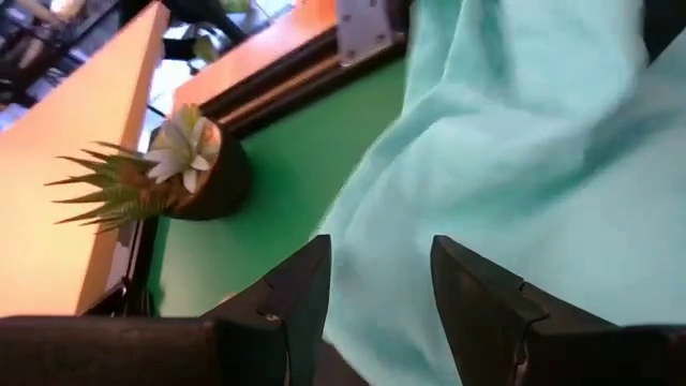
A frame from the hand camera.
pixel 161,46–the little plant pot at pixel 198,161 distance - 55 cm
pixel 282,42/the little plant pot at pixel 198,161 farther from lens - pixel 282,42
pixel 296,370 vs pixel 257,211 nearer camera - pixel 296,370
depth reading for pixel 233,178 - 32 cm
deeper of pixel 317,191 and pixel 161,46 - pixel 161,46
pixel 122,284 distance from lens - 37 cm
